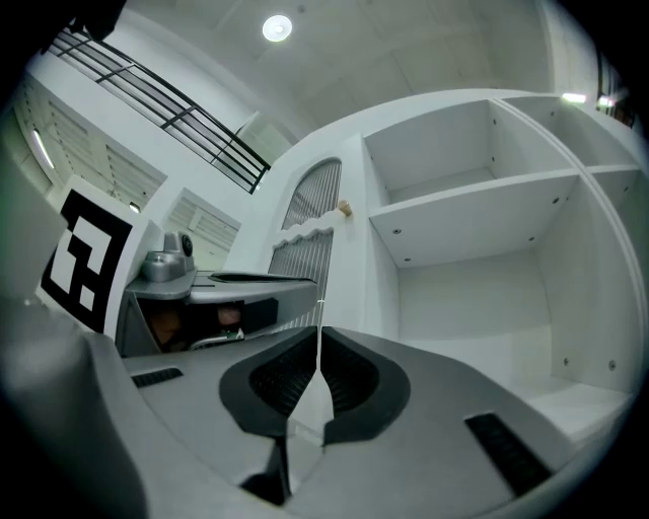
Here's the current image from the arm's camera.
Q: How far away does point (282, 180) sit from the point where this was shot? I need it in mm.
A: Approximately 1528 mm.
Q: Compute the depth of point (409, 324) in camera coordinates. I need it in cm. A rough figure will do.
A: I'd say 32 cm.
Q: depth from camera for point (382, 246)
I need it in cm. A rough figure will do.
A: Somewhere near 28 cm.
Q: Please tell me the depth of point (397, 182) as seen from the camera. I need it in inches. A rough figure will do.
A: Somewhere near 19 in.
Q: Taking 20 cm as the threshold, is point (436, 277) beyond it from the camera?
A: Yes.
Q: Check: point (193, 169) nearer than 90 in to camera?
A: Yes.
